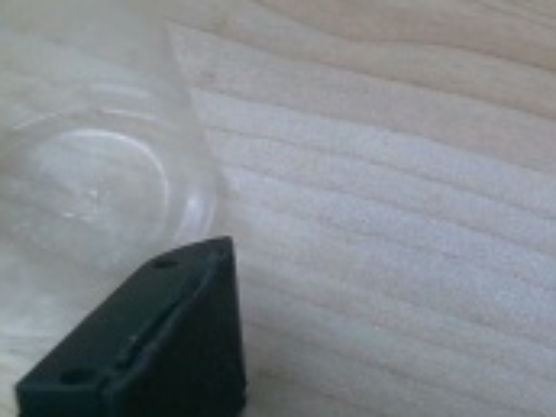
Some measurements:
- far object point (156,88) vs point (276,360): Point (156,88)
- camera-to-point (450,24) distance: 13.5 cm
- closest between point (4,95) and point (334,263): Point (334,263)
